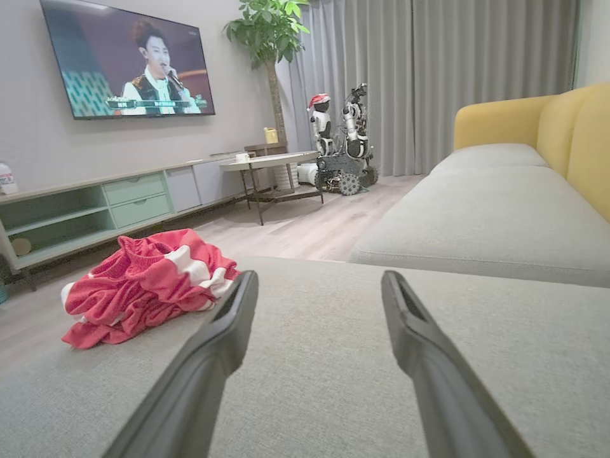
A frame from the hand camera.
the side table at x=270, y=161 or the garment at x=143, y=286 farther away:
side table
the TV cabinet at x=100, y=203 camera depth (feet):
7
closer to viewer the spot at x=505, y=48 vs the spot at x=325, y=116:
spot at x=505, y=48
